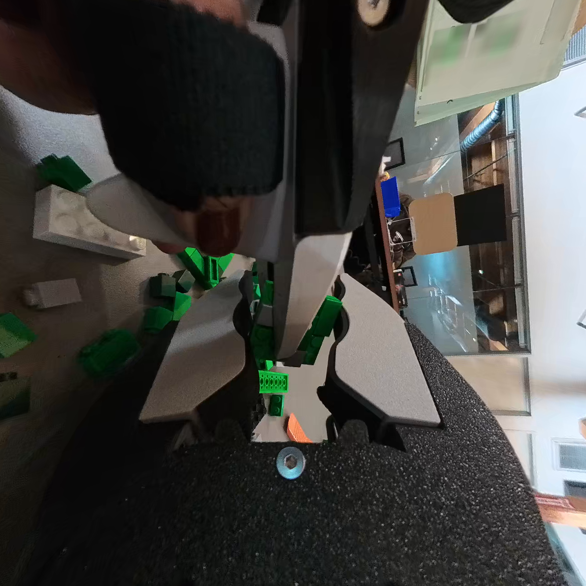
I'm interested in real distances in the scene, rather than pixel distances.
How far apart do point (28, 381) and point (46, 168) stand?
0.224 ft

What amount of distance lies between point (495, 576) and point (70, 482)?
0.251 feet

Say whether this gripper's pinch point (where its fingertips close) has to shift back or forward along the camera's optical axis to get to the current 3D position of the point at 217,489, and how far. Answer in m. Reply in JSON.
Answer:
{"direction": "back", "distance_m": 0.098}

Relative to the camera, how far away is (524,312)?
10.719 ft

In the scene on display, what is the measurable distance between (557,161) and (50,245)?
435.4cm

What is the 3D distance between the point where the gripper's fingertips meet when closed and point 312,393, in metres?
0.206

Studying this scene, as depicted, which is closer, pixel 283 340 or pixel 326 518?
pixel 326 518

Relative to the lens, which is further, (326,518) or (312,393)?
(312,393)

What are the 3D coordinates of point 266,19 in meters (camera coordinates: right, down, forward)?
(-0.005, -0.055, 0.049)

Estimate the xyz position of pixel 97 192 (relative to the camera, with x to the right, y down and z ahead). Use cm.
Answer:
(-4.3, -2.2, 5.4)

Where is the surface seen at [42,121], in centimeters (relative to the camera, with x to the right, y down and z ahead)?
(-8.7, -6.0, 8.6)

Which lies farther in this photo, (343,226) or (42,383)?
(42,383)

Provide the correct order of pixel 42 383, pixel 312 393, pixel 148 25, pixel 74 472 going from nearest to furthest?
pixel 148 25, pixel 74 472, pixel 42 383, pixel 312 393

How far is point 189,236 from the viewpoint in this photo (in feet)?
0.195

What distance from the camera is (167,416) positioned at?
0.200 feet

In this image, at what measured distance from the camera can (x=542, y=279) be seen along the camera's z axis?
3.094 metres

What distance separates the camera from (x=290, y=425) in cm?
21.9

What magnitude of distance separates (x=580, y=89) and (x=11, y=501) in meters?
4.564

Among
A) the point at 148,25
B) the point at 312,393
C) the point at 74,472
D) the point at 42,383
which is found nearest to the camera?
the point at 148,25

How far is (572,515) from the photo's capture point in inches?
93.74

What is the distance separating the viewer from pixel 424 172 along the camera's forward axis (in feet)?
10.748

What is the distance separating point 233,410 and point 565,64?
4509 mm

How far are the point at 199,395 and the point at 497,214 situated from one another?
5.498 feet

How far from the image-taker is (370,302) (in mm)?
102

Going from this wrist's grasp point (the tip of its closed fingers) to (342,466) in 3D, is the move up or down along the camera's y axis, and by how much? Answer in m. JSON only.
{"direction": "down", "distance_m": 0.044}

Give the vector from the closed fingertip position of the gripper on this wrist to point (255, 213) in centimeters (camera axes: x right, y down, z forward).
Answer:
(-1.0, -1.0, -8.1)

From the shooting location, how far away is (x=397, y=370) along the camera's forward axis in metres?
0.073
